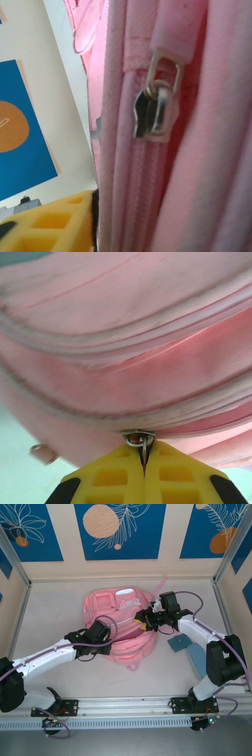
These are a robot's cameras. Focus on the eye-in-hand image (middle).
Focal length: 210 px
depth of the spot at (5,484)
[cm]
18.3 centimeters
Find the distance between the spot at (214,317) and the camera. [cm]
8.0 centimeters
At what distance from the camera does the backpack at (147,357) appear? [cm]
9.1 centimeters
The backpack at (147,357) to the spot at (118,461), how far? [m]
0.044 meters
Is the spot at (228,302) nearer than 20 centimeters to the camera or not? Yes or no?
Yes
